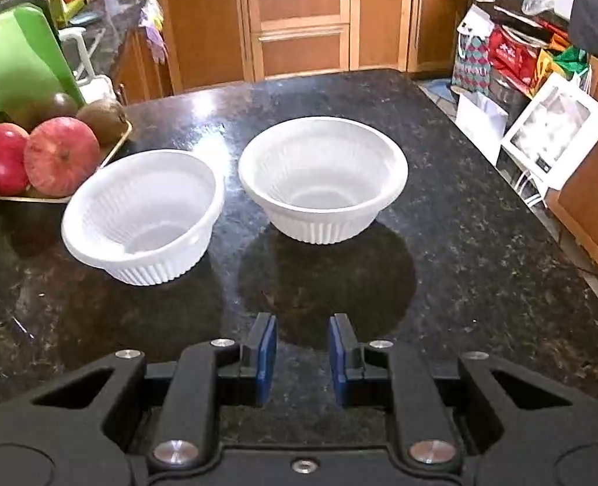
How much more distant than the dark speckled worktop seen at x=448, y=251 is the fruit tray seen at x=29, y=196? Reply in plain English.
My estimate is 5 centimetres.
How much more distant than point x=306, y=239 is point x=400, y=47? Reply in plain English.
My estimate is 221 centimetres.
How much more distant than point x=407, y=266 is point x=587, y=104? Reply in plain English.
My estimate is 87 centimetres.
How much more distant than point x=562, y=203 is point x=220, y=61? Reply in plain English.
My estimate is 78 centimetres.
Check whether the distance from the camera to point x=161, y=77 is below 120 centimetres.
No
